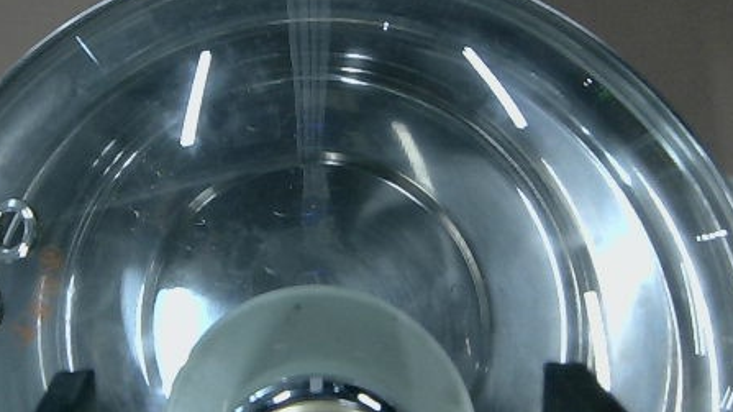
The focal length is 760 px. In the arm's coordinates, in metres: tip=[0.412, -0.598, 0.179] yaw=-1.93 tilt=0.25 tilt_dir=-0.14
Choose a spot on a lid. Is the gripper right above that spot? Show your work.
Lid: pixel (382, 127)
Going straight down, the gripper lands at: (313, 384)
Offset right in the image ≈ 0.028 m
Offset up in the image ≈ 0.065 m
Image right, in the arm's axes = (cos(yaw), sin(yaw)) = (cos(-1.93), sin(-1.93)) = (-0.352, -0.936)
Image up, in the arm's axes = (-sin(yaw), cos(yaw)) = (0.936, -0.352)
Move = offset right * image right + offset up * image up = 0.028 * (-0.352, -0.936) + 0.065 * (0.936, -0.352) = (0.051, -0.049) m
Target = tip + move = (0.412, -0.598) + (0.051, -0.049) = (0.463, -0.647) m
Length of the move = sqrt(0.051^2 + (-0.049)^2) = 0.071 m
Lined up (within 0.02 m)? 0.071 >= 0.02, so no
